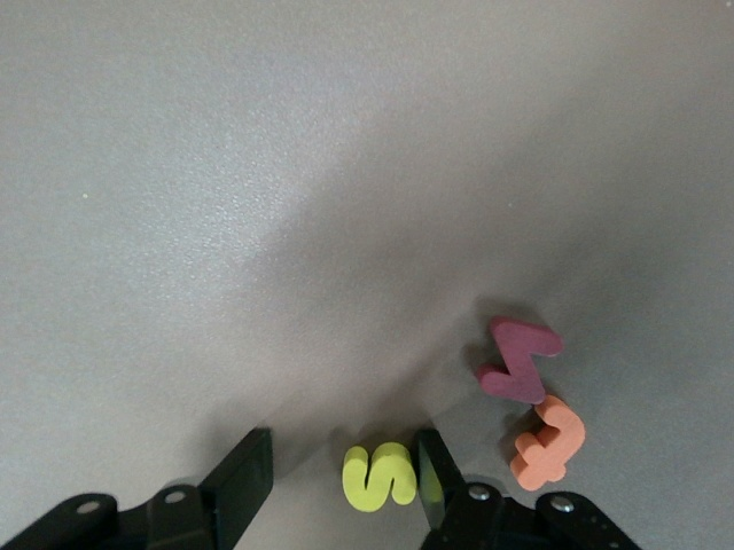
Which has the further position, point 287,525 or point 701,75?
point 287,525

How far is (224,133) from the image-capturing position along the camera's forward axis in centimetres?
13.5

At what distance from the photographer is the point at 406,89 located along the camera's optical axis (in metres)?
0.134

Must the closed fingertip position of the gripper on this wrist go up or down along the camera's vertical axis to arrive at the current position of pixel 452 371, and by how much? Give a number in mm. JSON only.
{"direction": "up", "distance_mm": 32}

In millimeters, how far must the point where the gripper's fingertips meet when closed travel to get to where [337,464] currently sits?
13

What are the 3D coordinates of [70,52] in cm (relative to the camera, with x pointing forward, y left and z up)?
(13.1, 8.9, 6.8)

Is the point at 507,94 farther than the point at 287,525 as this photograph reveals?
No

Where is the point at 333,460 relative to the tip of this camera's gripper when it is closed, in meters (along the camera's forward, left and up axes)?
(-0.013, 0.002, 0.001)

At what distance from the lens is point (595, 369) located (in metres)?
0.148

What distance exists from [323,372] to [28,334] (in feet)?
0.318

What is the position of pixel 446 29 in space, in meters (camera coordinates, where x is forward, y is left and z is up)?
(0.131, -0.023, 0.075)

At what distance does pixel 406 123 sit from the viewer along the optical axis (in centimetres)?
13.5

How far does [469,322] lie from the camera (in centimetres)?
14.5

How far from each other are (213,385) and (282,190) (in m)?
0.068

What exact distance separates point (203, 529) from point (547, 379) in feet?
0.365

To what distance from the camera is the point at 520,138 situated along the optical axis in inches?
5.36

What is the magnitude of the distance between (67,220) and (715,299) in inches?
8.27

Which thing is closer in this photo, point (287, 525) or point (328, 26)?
point (328, 26)

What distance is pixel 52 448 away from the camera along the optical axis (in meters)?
0.149

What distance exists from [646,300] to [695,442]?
5.5cm

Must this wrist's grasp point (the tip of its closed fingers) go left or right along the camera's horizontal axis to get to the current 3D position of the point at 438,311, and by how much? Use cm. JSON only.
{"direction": "right", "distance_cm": 3.2}

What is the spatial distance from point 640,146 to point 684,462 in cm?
11.0

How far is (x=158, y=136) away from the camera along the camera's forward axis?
13.4 cm

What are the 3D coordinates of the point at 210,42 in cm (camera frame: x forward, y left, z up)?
(13.1, 4.7, 7.0)

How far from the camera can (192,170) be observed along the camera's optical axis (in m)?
0.136
